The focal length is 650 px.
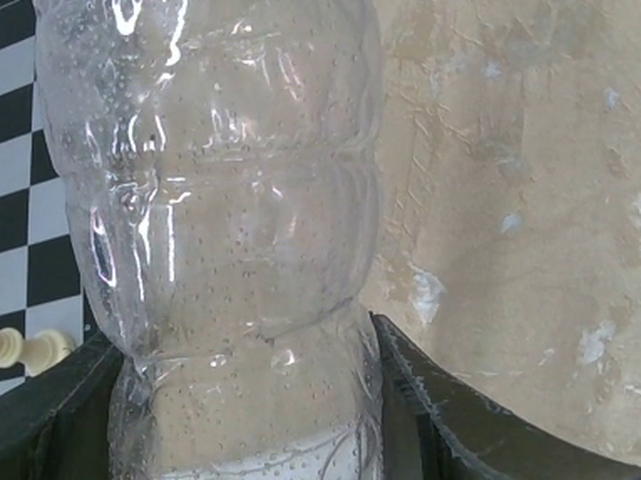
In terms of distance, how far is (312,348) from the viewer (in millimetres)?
96

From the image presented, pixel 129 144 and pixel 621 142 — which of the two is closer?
pixel 129 144

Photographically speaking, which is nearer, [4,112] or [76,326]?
[76,326]

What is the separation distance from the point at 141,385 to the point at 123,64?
4.5 cm

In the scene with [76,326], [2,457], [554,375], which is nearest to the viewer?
[2,457]

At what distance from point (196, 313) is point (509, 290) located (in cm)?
21.2

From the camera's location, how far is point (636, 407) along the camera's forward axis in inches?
9.81

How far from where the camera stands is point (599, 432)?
25.1 cm

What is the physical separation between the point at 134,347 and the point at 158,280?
0.039 ft

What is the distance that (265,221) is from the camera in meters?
0.089

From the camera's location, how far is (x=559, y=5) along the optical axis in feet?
1.006

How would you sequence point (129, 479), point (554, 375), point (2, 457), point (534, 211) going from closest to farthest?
point (2, 457), point (129, 479), point (554, 375), point (534, 211)

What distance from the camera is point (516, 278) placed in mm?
277

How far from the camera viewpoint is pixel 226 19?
8.6cm

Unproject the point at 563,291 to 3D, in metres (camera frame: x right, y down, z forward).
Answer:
(0.098, 0.021, 0.270)

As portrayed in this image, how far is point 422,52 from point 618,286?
0.472 ft

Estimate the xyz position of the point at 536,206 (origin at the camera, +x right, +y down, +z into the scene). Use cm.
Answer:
(9.2, -1.5, 28.3)

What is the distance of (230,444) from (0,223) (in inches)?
12.52

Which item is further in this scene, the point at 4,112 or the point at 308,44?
the point at 4,112

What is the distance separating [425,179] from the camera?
0.304m

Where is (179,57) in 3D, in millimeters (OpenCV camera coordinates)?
(-19, -24, 85)

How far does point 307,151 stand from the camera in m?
0.091

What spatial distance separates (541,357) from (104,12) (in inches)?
8.98
